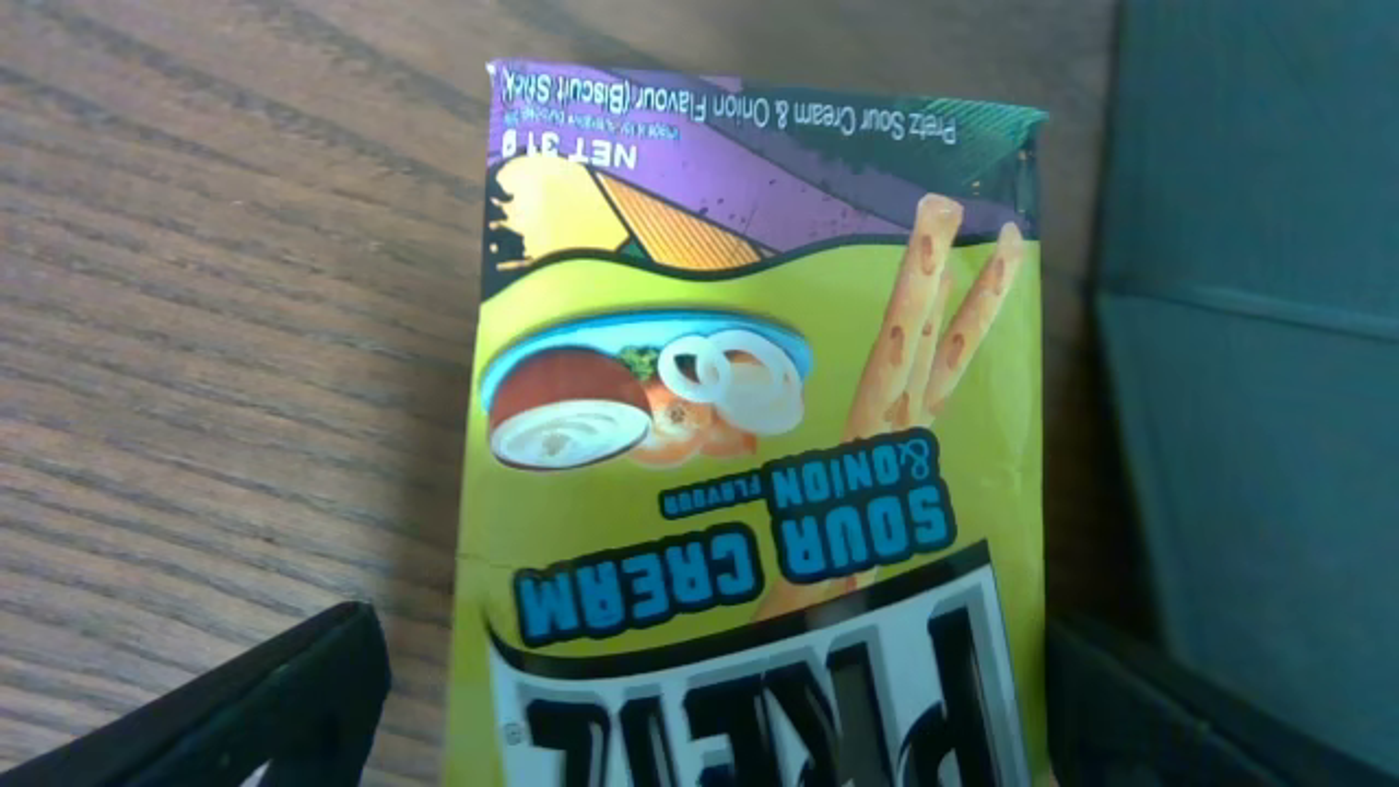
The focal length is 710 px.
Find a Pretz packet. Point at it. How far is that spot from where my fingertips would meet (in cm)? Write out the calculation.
Where the fingertips would meet: pixel (697, 646), depth ~ 9.5 cm
Pretz packet: pixel (750, 565), depth ~ 8.4 cm
Forward = object depth - fingertip depth = 8.4 - 9.5 = -1.1 cm
Right of the fingertips ~ 0.6 cm
Down from the fingertips ~ -1.4 cm
Total distance = sqrt(forward**2 + right**2 + down**2) = sqrt((-1.1)**2 + 0.6**2 + (-1.4)**2) = 1.9 cm
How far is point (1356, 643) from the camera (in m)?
0.121
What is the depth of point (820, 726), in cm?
8.3
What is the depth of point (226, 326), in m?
0.117
